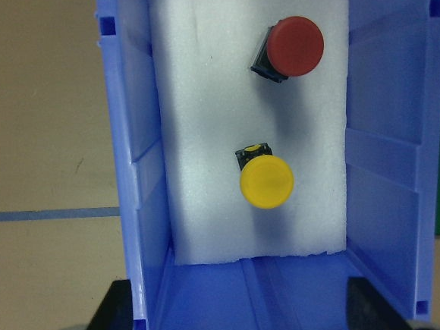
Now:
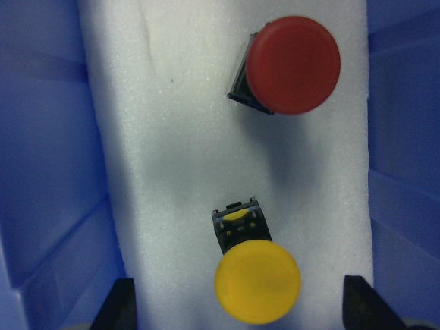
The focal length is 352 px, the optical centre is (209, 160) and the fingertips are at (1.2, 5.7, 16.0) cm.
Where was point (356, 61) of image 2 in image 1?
[340, 50]
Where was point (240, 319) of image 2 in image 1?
[254, 205]
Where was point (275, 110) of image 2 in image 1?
[284, 75]
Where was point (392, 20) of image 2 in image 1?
[363, 22]
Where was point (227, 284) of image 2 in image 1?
[248, 180]
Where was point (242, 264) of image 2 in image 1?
[258, 168]
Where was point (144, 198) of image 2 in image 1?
[186, 140]
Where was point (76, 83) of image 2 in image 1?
[147, 55]
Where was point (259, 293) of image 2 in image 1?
[267, 187]
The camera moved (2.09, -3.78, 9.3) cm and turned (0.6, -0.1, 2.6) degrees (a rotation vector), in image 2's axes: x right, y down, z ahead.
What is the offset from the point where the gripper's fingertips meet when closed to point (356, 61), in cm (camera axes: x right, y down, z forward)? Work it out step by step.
In image 1: (340, 50)
Lens distortion: small
Corrected for the turn = (340, 50) rotated by (-0.6, 0.1, -2.6) degrees = (335, 48)
Shift in x = 335 - 356 = -21 px
Pixels from centre = 335 - 209 = 126 px
Depth = (focal length · move right - pixels from centre · move ahead) / shift = (352 · 2.09 - 126 · 9.3) / (-21) = (735.68 - 1171.8) / (-21) = -436.12 / (-21) = 20.8 cm
Right of the camera = (x - centre x) · depth / focal length = (356 - 209) · 20.8 / 352 = 8.7 cm
Down from the camera = (y - centre y) · depth / focal length = (61 - 160) · 20.8 / 352 = -5.9 cm
Offset = (right, down, depth) - fingertips = (8.7, -5.9, 20.8) - (1.2, 5.7, 16.0) = (7.5, -11.6, 4.8) cm
If I closed now, would that point be between the fingertips? no
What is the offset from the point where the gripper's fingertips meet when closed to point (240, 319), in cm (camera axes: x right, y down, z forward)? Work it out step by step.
In image 1: (254, 205)
Lens distortion: small
Corrected for the turn = (254, 205) rotated by (-0.6, 0.1, -2.6) degrees = (257, 207)
Shift in y = 207 - 319 = -112 px
Pixels from centre = 207 - 160 = 47 px
Depth = (focal length · move down - pixels from centre · move ahead) / shift = (352 · (-3.78) - 47 · 9.3) / (-112) = (-1330.56 - 437.1) / (-112) = -1767.66 / (-112) = 15.8 cm
Right of the camera = (x - centre x) · depth / focal length = (240 - 209) · 15.8 / 352 = 1.4 cm
Down from the camera = (y - centre y) · depth / focal length = (319 - 160) · 15.8 / 352 = 7.1 cm
Offset = (right, down, depth) - fingertips = (1.4, 7.1, 15.8) - (1.2, 5.7, 16.0) = (0.2, 1.4, -0.2) cm
If I closed now, would that point be between the fingertips? maybe
